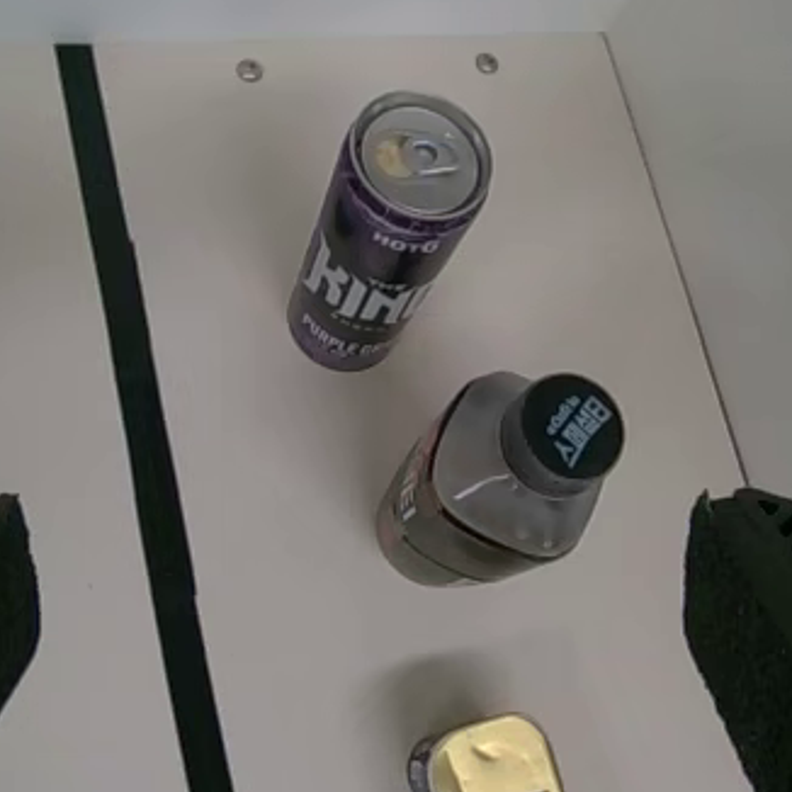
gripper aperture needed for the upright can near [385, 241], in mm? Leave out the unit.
55
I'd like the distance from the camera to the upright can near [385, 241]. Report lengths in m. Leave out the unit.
0.36
